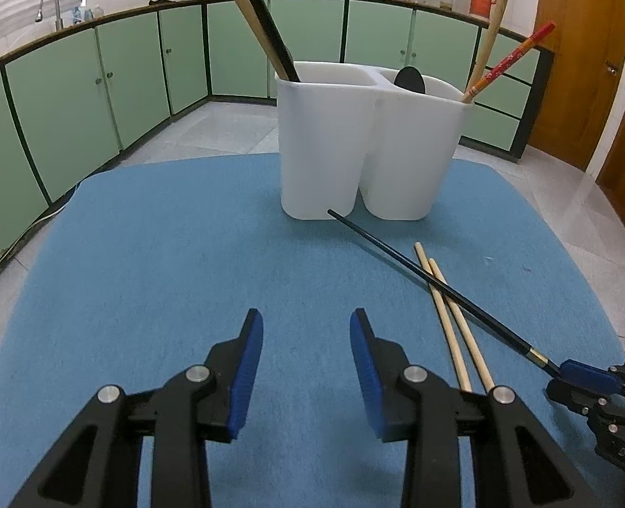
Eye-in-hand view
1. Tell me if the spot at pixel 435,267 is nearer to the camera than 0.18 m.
No
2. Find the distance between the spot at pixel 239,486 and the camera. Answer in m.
0.120 m
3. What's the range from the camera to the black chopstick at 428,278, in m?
0.214 m
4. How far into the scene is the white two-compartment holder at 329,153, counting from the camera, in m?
0.210 m
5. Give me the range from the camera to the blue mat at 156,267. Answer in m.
0.217 m
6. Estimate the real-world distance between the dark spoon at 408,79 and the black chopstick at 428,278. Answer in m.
0.166 m
